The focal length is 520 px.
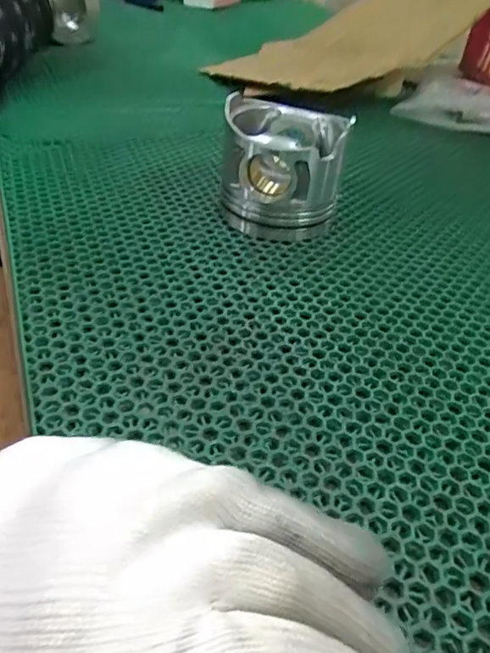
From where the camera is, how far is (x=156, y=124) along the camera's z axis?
0.75 metres

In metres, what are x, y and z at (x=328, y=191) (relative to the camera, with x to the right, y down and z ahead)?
(0.075, -0.121, 0.469)

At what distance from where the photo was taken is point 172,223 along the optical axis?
501 mm

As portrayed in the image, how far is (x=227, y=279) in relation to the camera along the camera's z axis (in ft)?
1.41

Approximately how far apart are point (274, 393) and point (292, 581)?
22.0 centimetres

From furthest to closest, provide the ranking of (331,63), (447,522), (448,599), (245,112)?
(331,63) → (245,112) → (447,522) → (448,599)

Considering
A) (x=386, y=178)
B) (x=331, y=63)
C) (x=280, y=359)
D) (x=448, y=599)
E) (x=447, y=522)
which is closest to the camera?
(x=448, y=599)

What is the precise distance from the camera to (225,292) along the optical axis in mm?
416

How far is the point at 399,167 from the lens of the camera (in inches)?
29.26

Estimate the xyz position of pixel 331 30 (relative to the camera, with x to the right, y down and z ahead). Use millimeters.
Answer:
(151, -514, 910)

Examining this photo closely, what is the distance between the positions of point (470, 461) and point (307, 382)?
0.352ft

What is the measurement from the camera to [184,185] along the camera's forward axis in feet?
1.84

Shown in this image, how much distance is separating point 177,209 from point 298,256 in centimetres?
14.1

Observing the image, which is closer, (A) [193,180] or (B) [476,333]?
(B) [476,333]

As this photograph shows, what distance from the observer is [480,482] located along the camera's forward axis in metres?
0.30

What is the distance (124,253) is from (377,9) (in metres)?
0.78

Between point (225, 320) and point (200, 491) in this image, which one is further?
point (225, 320)

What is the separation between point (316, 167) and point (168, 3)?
109.4 centimetres

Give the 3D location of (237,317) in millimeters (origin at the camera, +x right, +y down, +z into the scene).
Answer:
(-5, -7, 392)

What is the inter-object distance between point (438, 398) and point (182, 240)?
25.7 cm

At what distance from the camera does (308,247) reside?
0.48 m

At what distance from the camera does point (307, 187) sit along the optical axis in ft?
1.48
